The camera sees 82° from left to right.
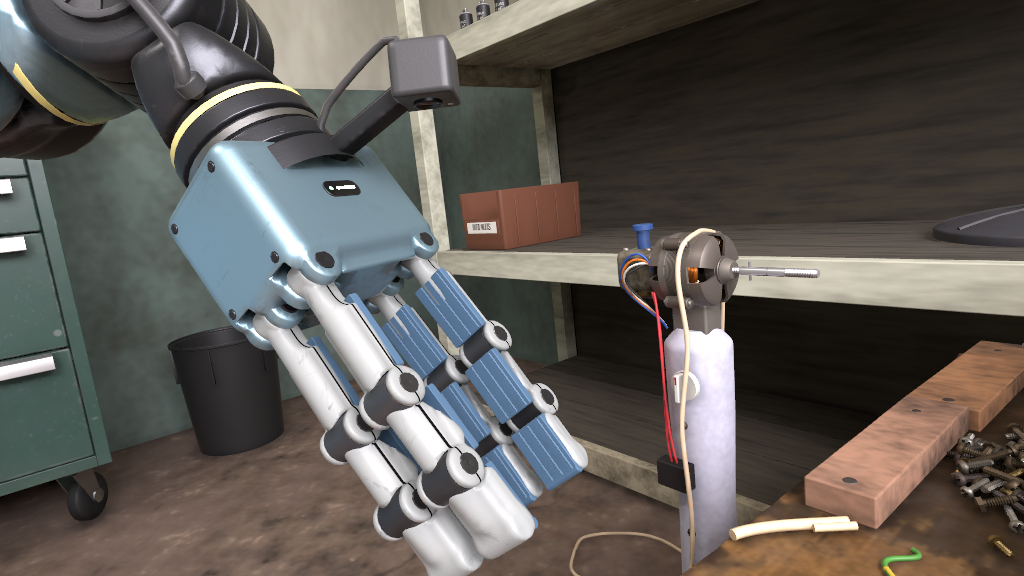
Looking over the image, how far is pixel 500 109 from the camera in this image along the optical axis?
1777 mm

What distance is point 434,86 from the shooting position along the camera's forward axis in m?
0.224

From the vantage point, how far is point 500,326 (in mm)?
263

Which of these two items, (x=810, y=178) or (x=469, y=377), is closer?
(x=469, y=377)

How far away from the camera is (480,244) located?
1.301m

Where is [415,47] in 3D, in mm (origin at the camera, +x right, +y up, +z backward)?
(-36, 91, -224)

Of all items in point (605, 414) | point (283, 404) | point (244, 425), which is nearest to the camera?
point (605, 414)

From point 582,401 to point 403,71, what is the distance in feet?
3.848

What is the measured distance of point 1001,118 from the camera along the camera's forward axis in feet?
2.907

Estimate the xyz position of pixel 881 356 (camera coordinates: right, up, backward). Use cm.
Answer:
(67.0, -12.4, -107.6)

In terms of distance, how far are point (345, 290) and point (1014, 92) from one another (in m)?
1.061

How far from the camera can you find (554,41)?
1.264 metres

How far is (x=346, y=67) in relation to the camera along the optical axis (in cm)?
183.3

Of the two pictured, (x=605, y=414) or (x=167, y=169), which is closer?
(x=605, y=414)

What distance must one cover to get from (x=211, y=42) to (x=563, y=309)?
1.446 meters

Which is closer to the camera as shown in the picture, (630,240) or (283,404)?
(630,240)

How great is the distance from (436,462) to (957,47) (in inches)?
42.96

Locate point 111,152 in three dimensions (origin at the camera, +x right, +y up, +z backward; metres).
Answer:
(-0.987, 0.334, -1.464)

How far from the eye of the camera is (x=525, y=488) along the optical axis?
0.833 ft

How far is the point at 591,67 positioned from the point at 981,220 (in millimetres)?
948

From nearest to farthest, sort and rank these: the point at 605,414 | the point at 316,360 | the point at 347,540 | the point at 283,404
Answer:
1. the point at 316,360
2. the point at 347,540
3. the point at 605,414
4. the point at 283,404

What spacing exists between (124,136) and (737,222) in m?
1.476

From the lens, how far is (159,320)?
5.086 feet
